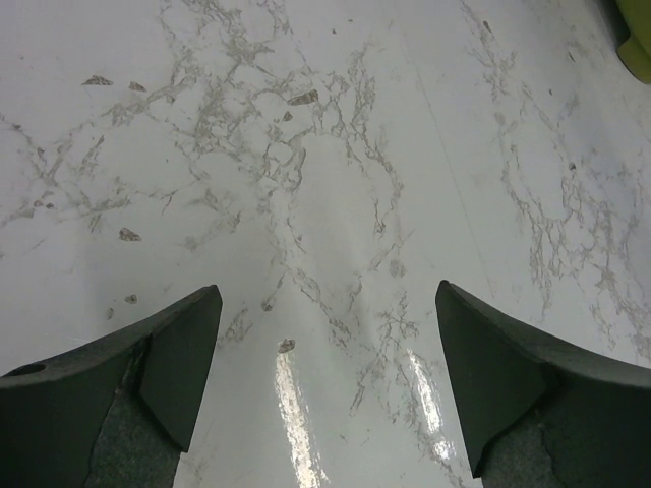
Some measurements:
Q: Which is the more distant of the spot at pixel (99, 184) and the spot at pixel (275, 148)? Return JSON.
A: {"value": "spot at pixel (275, 148)"}
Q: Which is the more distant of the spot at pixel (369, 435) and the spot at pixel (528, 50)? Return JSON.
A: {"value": "spot at pixel (528, 50)"}
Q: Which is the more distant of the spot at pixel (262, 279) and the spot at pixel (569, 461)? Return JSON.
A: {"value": "spot at pixel (262, 279)"}
